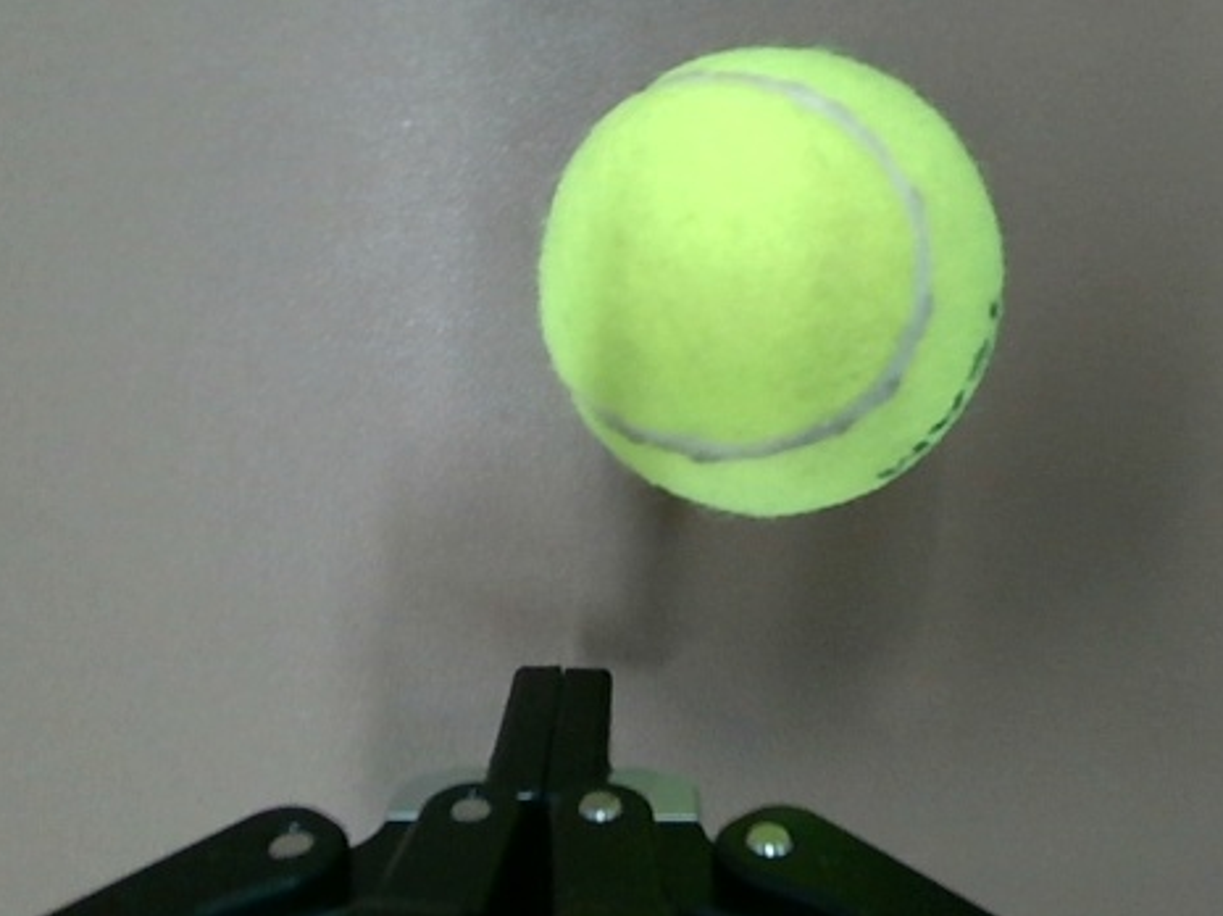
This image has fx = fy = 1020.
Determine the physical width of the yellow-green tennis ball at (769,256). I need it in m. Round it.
roughly 0.06 m
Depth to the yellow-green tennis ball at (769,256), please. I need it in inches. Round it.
roughly 5 in
